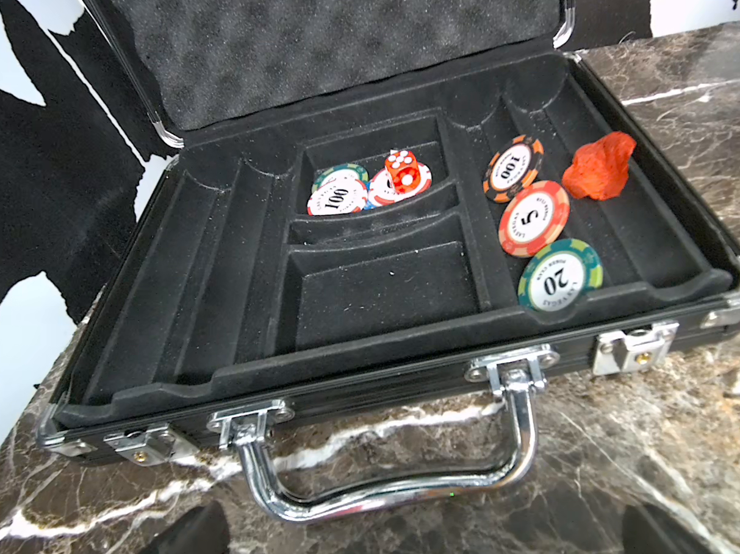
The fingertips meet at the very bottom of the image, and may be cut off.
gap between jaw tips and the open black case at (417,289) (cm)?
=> Approx. 12.5 centimeters.
